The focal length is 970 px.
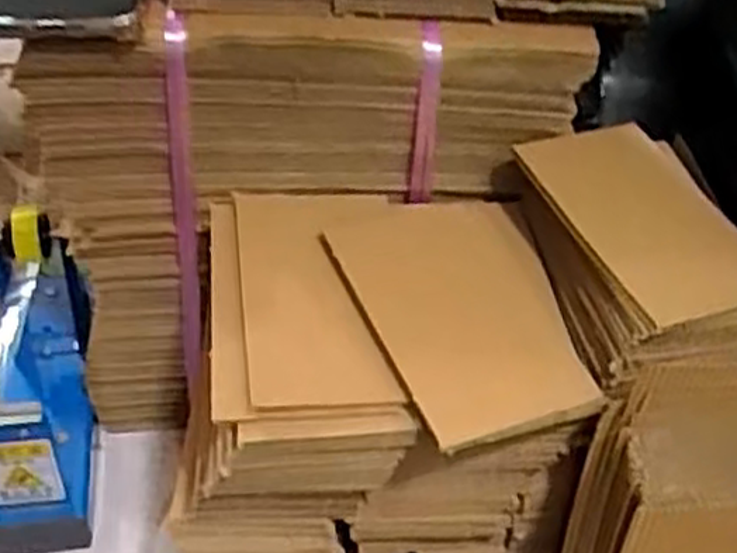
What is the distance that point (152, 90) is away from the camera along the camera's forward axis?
18.88 inches

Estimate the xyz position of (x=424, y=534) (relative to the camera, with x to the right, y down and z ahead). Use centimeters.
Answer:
(2.9, 13.5, 50.9)

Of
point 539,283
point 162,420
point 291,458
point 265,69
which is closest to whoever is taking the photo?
point 291,458

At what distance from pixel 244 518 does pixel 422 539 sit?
97mm

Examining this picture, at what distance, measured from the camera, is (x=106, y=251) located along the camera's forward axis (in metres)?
0.55

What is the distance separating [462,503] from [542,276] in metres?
0.13

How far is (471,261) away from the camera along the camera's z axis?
52.3 cm

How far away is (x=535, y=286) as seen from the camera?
1.719ft

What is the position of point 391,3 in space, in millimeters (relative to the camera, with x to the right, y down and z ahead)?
(11, -133, 470)

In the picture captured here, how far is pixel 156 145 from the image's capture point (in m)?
0.51

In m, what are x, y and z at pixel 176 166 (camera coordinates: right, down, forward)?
(-0.102, -0.058, 0.520)

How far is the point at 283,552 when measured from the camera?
501mm

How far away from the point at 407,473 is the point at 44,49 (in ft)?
0.85

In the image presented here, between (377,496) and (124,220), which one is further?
(124,220)

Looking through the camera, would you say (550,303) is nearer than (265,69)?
No

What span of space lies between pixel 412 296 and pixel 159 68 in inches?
6.85

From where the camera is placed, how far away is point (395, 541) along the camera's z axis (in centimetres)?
51.2

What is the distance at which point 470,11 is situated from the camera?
1.574ft

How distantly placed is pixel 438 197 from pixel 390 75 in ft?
0.29

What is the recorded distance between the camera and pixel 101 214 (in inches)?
20.99

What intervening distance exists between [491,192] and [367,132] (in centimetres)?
8.6

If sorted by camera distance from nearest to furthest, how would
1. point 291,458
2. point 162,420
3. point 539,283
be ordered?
point 291,458
point 539,283
point 162,420
